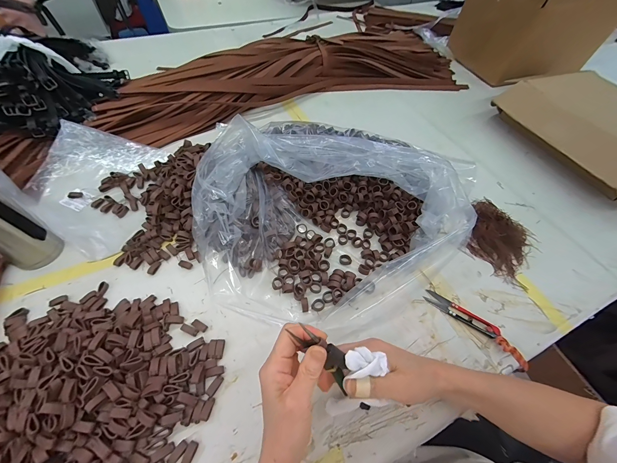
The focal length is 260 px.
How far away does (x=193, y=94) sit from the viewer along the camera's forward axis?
603 millimetres

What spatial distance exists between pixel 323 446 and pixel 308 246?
10.31 inches

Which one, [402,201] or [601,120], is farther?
[601,120]

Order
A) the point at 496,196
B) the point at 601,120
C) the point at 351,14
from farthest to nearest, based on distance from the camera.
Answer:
the point at 351,14
the point at 601,120
the point at 496,196

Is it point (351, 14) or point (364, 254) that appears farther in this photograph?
point (351, 14)

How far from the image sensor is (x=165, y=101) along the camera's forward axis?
0.59 m

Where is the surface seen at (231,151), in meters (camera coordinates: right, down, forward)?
(-0.120, -0.126, 0.411)

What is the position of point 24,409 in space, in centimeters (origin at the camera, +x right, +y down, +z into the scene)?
(-31.5, 19.7, 29.1)

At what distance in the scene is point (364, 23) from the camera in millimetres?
1021

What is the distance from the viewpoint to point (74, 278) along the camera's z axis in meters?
0.41

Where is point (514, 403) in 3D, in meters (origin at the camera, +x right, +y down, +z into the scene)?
(0.217, 0.182, 0.277)

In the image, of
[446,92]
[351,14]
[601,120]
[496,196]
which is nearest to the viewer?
[496,196]

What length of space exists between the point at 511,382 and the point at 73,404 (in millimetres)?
492

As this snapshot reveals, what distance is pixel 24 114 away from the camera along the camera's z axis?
53.4 centimetres

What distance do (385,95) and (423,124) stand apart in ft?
0.42

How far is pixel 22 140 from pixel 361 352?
0.76 meters

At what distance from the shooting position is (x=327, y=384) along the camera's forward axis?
11.56 inches

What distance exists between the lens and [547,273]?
0.44 meters

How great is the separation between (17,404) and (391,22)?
1.35m

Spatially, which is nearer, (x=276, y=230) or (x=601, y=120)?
(x=276, y=230)

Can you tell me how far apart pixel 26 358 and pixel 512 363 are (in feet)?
2.07

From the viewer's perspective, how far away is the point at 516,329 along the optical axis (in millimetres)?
387

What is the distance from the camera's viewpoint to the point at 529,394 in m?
0.29
